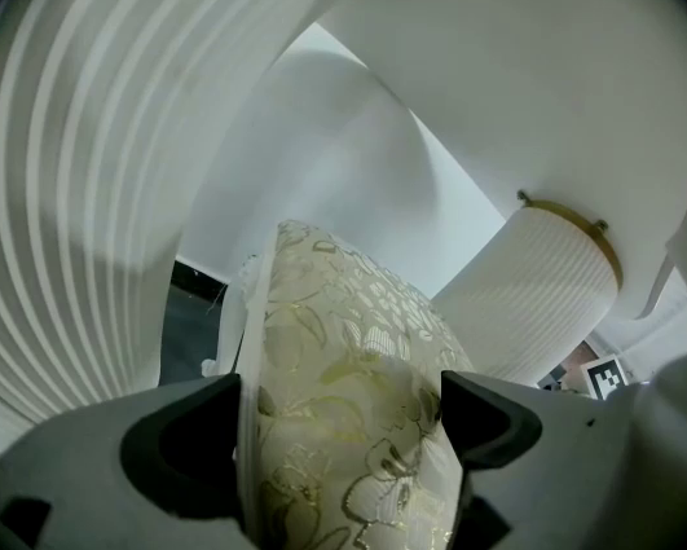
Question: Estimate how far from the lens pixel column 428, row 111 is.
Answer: 315mm.

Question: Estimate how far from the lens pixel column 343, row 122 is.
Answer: 369mm.

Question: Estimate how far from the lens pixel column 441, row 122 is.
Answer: 316mm.

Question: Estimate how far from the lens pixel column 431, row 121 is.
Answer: 339mm.

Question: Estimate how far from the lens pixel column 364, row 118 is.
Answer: 371mm.

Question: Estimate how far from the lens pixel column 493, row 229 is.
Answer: 616mm.

